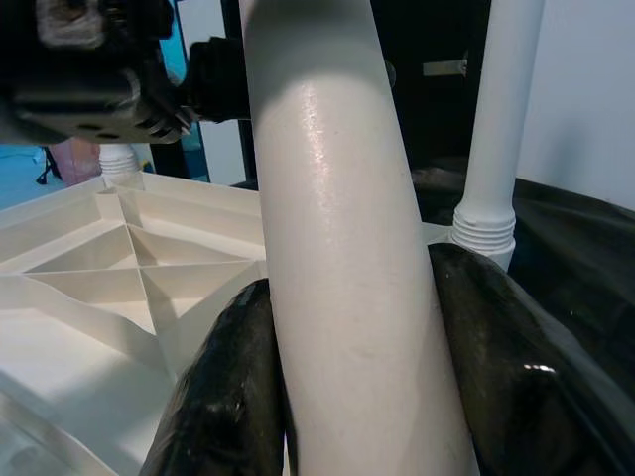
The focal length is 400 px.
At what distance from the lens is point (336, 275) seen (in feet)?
0.236

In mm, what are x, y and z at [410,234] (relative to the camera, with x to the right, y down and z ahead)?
(18, 0, 80)

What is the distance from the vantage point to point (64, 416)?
220mm

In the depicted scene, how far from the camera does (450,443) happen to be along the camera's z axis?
68 mm

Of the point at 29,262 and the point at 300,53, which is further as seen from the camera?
the point at 29,262

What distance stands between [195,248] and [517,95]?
11.66 inches

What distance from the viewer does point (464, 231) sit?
305 mm

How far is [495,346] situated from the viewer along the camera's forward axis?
6.0cm

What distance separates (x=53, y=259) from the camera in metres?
0.335

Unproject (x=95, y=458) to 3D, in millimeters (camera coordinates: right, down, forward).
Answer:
(-109, 109, 194)

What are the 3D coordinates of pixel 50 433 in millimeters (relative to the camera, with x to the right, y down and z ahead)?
(-138, 102, 204)

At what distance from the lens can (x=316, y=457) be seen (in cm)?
6.7

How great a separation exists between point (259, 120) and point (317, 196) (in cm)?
2.7

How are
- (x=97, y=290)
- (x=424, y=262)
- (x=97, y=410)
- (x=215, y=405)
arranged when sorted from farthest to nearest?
(x=97, y=290)
(x=97, y=410)
(x=424, y=262)
(x=215, y=405)

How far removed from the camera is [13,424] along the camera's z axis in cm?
21.1

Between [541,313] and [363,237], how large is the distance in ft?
0.105

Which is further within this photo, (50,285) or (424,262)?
(50,285)

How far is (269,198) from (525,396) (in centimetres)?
5.8

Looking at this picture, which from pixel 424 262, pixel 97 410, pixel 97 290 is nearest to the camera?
pixel 424 262

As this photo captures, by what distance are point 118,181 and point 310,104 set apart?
469mm

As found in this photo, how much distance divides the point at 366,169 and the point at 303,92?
0.021 m

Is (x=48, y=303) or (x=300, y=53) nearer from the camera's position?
(x=300, y=53)

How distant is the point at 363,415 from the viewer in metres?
0.065
